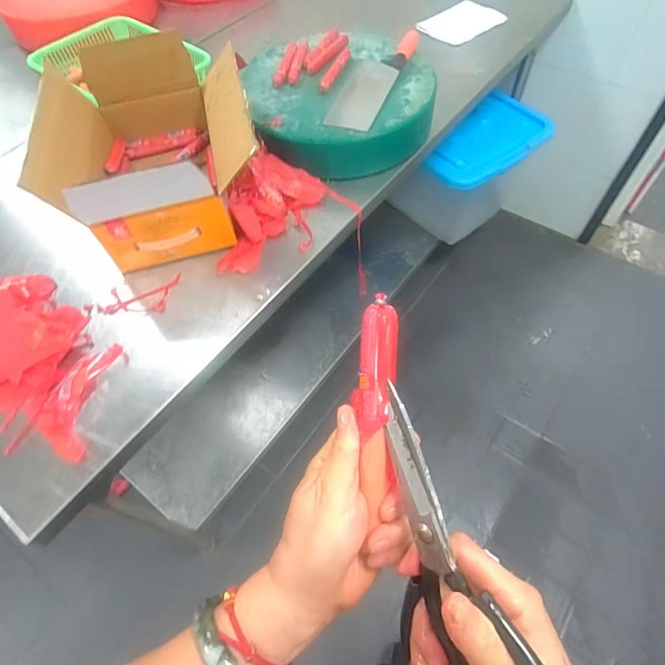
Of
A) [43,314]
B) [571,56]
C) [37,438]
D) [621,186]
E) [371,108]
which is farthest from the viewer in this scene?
[621,186]

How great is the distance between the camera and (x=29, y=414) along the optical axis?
0.612m

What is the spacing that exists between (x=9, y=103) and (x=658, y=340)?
238.5cm

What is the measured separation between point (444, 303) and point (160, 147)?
3.631 feet

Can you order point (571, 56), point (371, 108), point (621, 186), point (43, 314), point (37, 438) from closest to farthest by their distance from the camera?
point (37, 438) → point (43, 314) → point (371, 108) → point (571, 56) → point (621, 186)

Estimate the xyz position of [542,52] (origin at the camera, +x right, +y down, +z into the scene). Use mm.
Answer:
(666, -889, 1377)

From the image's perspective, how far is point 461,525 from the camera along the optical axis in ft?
4.073

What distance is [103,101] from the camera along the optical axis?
2.736ft

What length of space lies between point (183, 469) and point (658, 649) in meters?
1.272

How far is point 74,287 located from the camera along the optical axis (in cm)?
74.1

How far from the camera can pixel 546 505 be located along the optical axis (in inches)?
48.30

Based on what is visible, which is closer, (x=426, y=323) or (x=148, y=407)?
(x=148, y=407)

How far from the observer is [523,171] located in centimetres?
169.1

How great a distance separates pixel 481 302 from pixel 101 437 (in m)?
1.368

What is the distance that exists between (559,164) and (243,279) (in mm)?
1376

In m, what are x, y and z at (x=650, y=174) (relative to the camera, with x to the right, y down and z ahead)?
(1.144, -0.566, 1.561)

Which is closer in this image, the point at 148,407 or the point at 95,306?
the point at 148,407

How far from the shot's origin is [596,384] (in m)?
1.431

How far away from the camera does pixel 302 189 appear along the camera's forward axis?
2.689ft

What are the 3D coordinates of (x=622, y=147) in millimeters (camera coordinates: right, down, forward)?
(924, -588, 1384)

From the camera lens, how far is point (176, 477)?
114.5 cm

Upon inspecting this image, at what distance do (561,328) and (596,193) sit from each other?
1.610 ft

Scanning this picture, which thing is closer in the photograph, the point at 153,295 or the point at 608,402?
the point at 153,295
